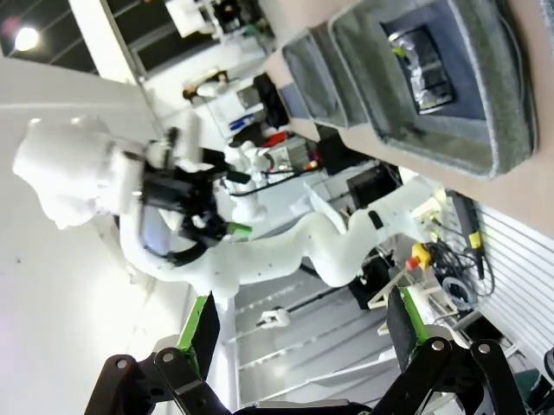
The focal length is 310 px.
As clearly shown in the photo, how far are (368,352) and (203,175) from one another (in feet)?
12.153

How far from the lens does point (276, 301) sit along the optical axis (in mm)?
4535

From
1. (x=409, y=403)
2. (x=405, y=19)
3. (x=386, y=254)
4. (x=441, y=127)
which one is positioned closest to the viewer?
(x=409, y=403)

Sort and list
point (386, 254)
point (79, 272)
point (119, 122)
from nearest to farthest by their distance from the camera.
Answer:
1. point (79, 272)
2. point (386, 254)
3. point (119, 122)

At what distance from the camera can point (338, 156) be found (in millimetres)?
1888

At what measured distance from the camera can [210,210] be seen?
0.422 meters

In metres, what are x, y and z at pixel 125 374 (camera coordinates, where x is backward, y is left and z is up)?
(-0.086, 0.048, -0.052)

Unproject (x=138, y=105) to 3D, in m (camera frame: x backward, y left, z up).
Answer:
(-5.003, 2.405, 1.929)

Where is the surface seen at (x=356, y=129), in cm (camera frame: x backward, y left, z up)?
(-80.4, -21.4, 22.7)

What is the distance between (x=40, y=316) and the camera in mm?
1401

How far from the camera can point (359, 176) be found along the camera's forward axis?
9.478 feet

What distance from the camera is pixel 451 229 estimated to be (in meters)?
0.766

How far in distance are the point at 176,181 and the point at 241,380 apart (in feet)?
12.932

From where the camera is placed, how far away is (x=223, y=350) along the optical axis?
377.6cm

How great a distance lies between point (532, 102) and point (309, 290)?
4437mm

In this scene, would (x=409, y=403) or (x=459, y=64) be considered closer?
(x=409, y=403)

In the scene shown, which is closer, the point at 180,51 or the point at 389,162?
the point at 389,162

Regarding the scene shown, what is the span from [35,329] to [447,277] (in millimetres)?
1961

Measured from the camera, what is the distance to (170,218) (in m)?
0.426

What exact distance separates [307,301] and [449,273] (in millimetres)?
3572

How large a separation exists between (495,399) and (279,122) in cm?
241.7

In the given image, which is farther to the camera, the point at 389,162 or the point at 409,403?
the point at 389,162

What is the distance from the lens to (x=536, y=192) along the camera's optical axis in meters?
0.278
